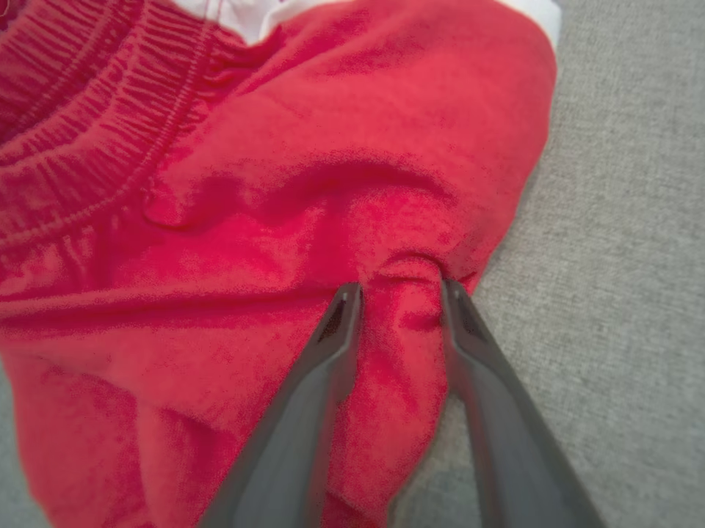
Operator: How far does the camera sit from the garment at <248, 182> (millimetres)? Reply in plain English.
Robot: I'd estimate 114 mm.
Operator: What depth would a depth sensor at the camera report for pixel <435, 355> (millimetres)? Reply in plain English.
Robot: Somewhere near 96 mm.
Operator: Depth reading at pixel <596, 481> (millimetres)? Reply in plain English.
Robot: 75 mm, roughly.
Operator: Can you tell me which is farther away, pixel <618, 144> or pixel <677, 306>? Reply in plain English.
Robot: Pixel <618, 144> is further away.
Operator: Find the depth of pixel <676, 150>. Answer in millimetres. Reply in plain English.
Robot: Pixel <676, 150> sits about 100 mm away.
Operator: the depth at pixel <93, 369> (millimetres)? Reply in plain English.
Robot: Looks like 119 mm.
